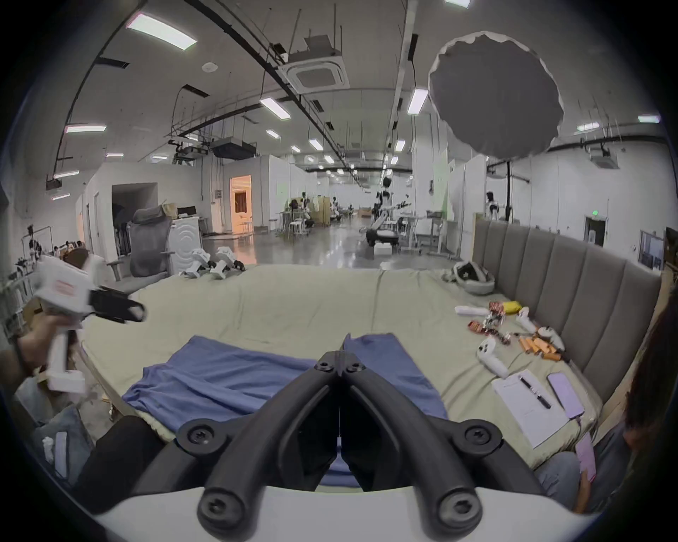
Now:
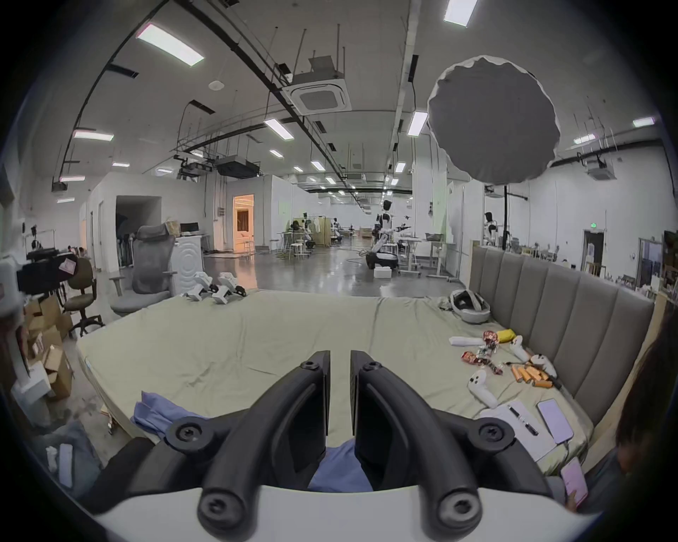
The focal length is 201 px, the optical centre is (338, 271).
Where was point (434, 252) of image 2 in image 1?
[435, 230]
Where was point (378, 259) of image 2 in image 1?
[378, 236]
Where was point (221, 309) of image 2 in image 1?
[220, 284]
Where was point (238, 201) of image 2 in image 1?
[236, 183]
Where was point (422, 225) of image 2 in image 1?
[422, 203]
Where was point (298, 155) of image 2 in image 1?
[295, 135]
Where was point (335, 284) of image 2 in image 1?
[335, 262]
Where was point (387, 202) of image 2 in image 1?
[387, 179]
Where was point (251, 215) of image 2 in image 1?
[249, 197]
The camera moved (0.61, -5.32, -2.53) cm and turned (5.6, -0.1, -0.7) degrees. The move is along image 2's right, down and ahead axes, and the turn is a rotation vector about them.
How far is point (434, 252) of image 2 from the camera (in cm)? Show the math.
Same point in image 1: (435, 230)
Lens distortion: too large to triangulate
Depth by eye ≈ 479.8 cm
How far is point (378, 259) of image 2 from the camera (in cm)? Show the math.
Same point in image 1: (378, 236)
Lens distortion: small
Corrected for the turn = (378, 236) rotated by (-5.6, 0.1, 0.7) degrees = (378, 256)
Parallax in y = 256 - 259 = -3 px, too small to triangulate
Depth by eye ≈ 423.3 cm
